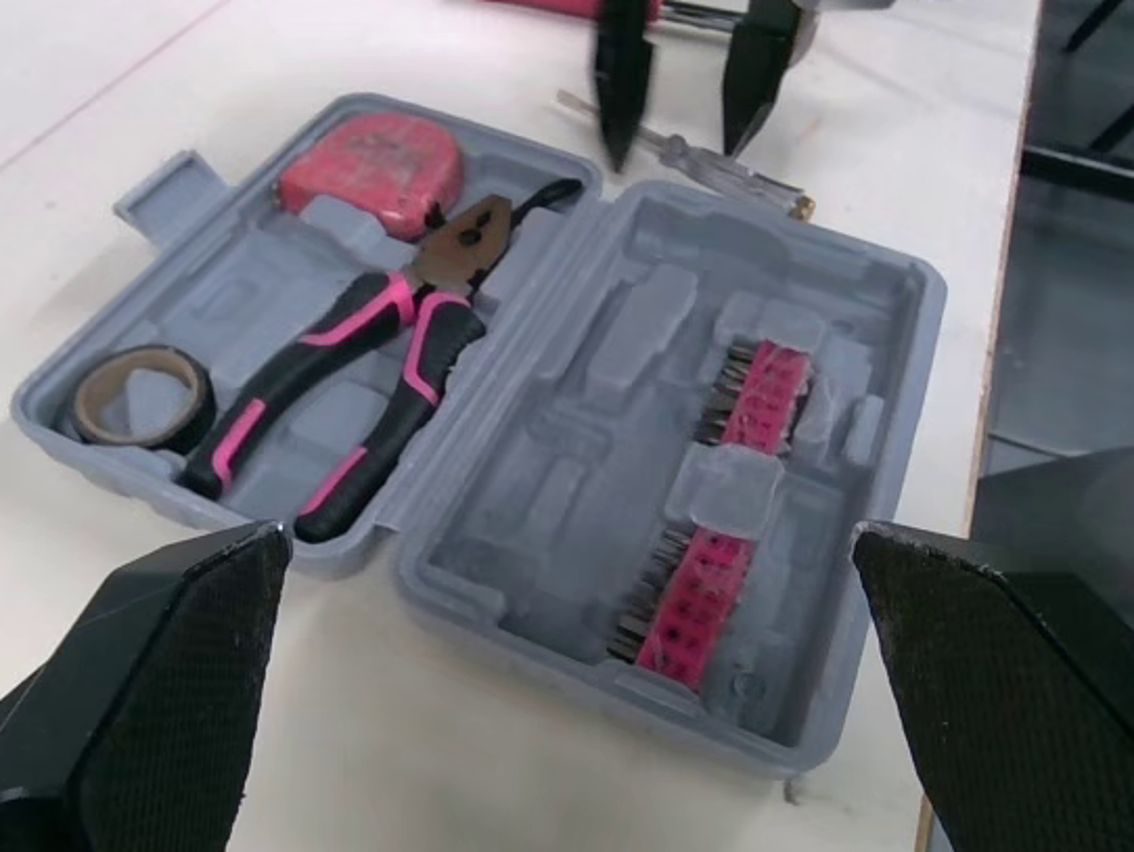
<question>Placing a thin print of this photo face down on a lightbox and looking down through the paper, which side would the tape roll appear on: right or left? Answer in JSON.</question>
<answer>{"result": "right"}</answer>
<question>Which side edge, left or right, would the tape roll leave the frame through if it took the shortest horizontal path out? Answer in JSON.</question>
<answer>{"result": "left"}</answer>
